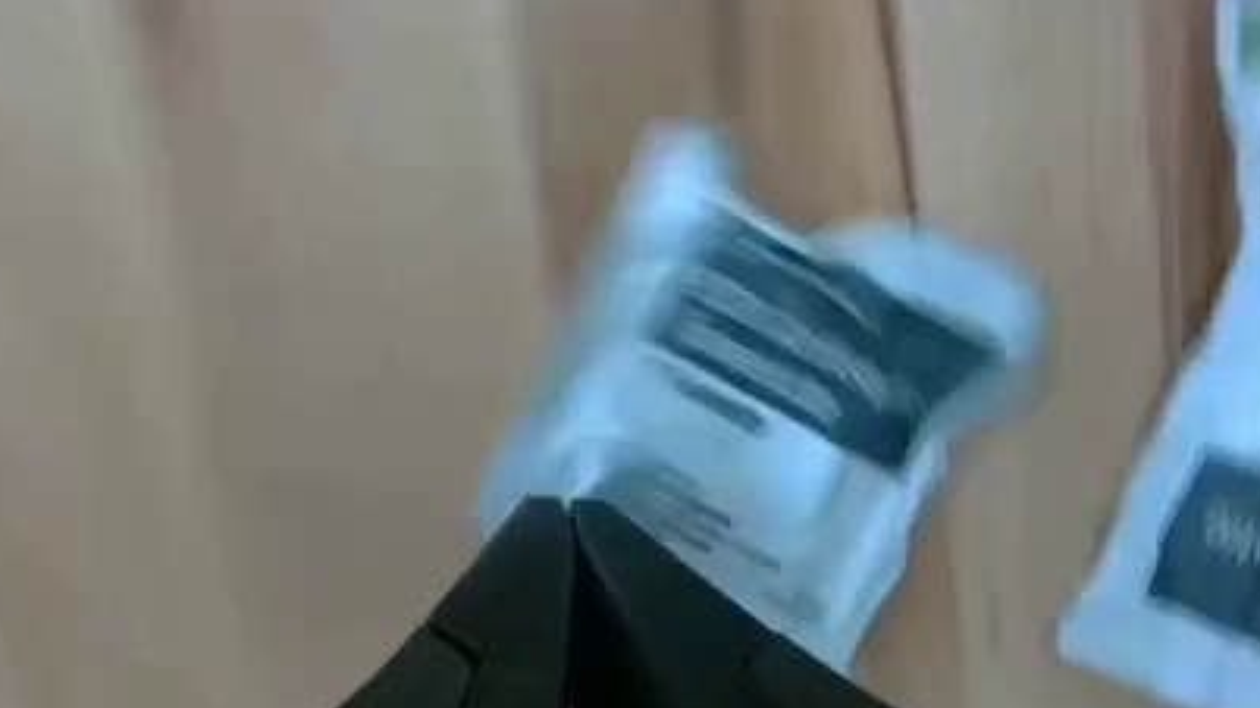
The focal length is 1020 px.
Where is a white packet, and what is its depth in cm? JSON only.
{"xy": [775, 368], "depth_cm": 12.2}
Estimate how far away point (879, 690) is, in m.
0.13
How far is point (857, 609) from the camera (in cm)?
12.5
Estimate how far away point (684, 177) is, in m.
0.12
